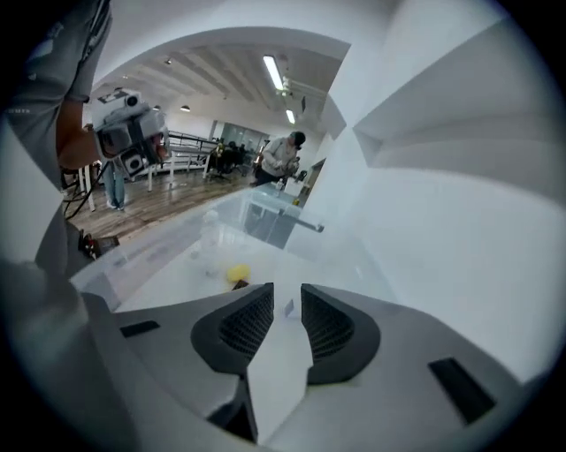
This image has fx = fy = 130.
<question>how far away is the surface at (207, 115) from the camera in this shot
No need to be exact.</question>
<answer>4.5 metres.</answer>
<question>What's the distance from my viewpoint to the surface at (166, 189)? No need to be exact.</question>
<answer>2.0 metres.</answer>
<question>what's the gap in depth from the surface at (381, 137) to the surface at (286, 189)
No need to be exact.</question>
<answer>1.3 metres.</answer>
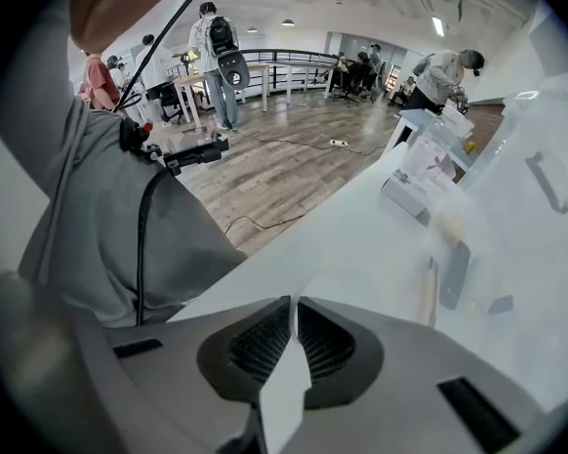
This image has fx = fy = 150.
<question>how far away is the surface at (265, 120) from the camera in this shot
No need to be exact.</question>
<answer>1.9 metres.</answer>
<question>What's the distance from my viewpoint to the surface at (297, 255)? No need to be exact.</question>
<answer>0.2 metres.</answer>
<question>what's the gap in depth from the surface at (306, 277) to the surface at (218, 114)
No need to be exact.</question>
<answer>1.3 metres.</answer>
